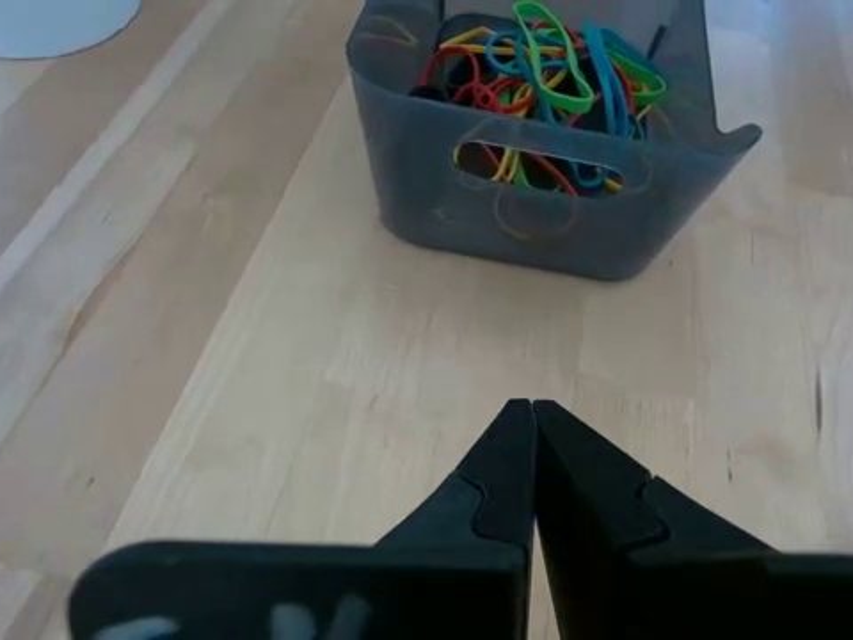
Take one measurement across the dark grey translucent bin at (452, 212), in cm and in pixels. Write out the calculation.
Actual size ≈ 12.9 cm
Edge pixels: (366, 140), (757, 140)
Size in pixels = 757 - 366 = 391 px
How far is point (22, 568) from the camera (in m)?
0.172
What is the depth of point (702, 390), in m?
0.226
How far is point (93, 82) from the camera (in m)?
0.281
